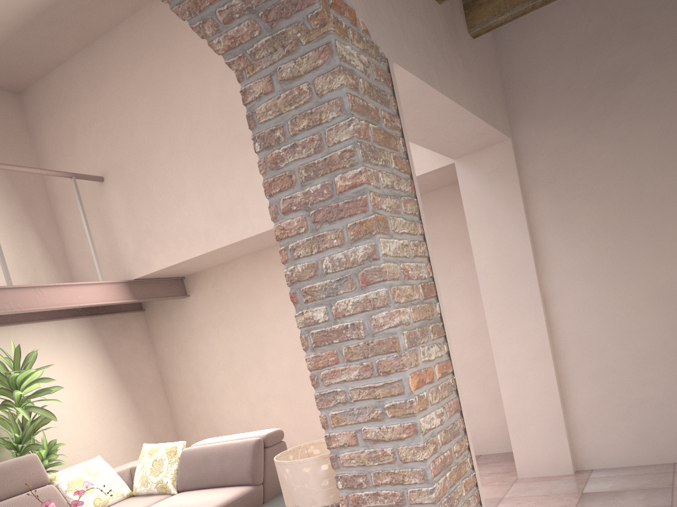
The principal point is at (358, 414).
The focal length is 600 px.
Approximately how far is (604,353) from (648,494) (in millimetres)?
978

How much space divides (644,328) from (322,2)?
2.80m

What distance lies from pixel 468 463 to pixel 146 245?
430 cm

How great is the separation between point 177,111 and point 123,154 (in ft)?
2.40

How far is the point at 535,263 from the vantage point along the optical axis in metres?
3.92

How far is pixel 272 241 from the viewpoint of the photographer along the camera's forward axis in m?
5.40

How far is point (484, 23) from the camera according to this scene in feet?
10.5

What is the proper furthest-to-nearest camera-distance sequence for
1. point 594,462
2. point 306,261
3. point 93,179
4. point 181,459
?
point 93,179 → point 181,459 → point 594,462 → point 306,261

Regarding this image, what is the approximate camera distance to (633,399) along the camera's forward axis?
12.7ft

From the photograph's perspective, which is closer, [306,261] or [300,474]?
[306,261]

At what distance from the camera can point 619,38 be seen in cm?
347

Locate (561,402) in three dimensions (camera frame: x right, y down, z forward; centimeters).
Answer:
(137, -7, 405)

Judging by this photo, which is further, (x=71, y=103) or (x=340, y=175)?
(x=71, y=103)

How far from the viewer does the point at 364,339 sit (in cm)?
208

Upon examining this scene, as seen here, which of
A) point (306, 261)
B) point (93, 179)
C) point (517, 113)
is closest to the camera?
point (306, 261)

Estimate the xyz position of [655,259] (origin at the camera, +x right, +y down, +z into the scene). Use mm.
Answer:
(1802, -935, 3640)

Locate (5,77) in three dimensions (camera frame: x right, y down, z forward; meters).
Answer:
(-3.24, -3.09, 5.50)

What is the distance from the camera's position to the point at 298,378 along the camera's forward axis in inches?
232

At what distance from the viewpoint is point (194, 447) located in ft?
15.4

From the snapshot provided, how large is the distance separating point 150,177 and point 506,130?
3.22 m

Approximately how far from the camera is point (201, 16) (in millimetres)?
1866

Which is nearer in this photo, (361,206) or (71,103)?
(361,206)

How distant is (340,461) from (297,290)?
65cm
